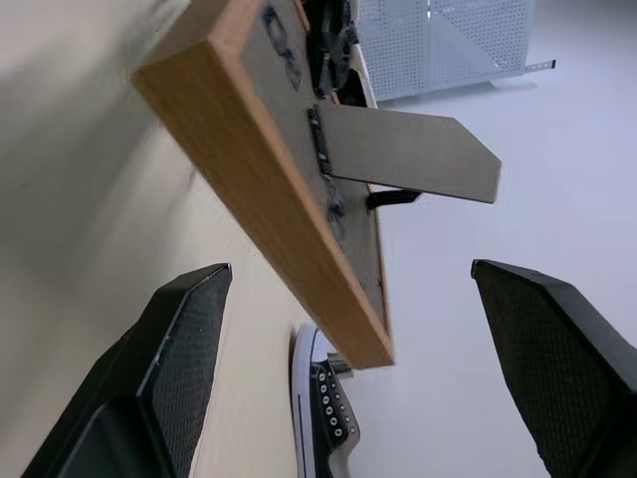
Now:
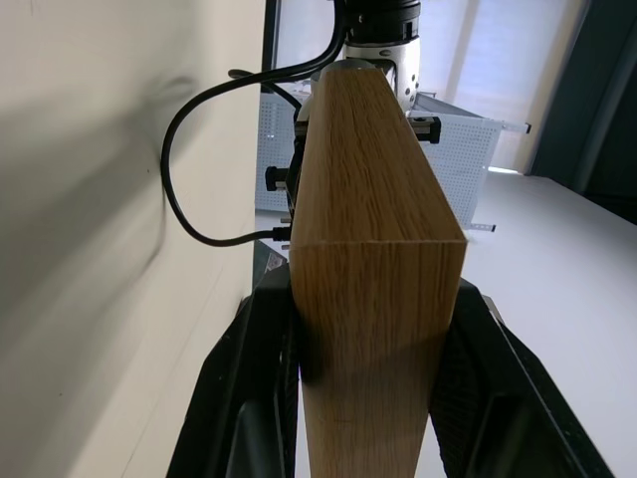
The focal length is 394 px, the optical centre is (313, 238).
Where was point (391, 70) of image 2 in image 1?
out of view
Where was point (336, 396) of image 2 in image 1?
moved
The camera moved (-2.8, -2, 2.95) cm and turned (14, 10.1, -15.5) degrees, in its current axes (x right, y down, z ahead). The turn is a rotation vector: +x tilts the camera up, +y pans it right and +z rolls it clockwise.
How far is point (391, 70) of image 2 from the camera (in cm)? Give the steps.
Same point in image 1: out of view, so can't triangulate
Depth ~ 27.9 cm
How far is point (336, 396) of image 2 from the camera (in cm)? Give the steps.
Same point in image 1: it moved, so can't triangulate
Depth ~ 7.9 cm
